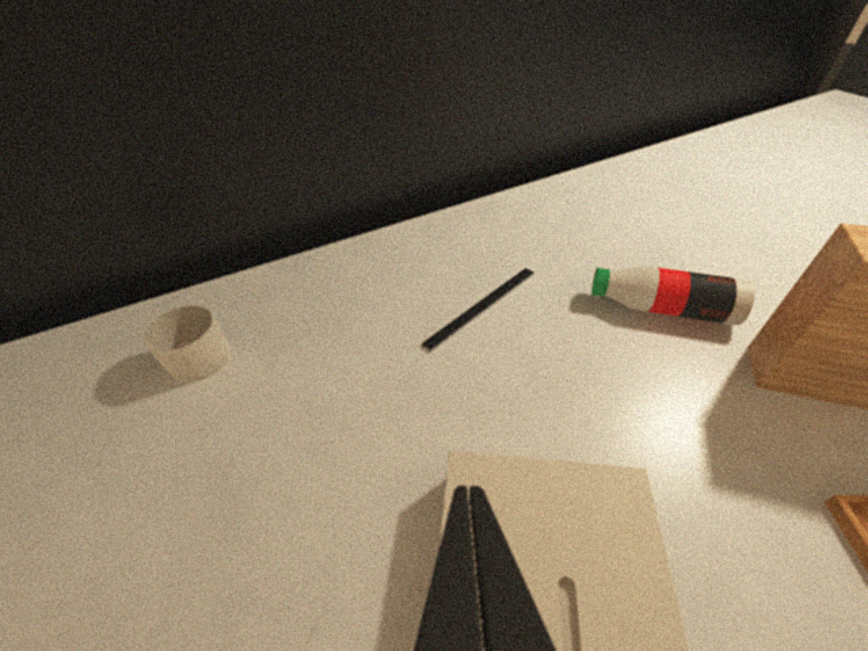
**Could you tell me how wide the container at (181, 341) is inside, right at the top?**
0.06m

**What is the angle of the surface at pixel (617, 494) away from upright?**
90 deg

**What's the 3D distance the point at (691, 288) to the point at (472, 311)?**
0.21m

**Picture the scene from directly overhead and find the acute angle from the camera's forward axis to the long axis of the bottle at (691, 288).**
71 deg

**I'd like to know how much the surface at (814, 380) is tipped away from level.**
90 deg

